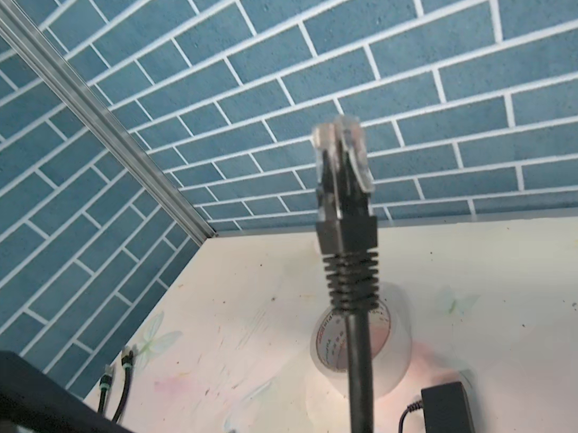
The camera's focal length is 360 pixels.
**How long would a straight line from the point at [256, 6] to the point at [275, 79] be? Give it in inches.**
about 3.0 inches

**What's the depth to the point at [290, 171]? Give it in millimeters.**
about 571 millimeters

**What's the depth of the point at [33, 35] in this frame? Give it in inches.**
about 24.9 inches

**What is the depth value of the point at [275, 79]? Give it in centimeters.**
about 46.8 centimeters

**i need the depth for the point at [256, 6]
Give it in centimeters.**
about 41.7 centimeters

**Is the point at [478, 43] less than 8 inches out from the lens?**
nope

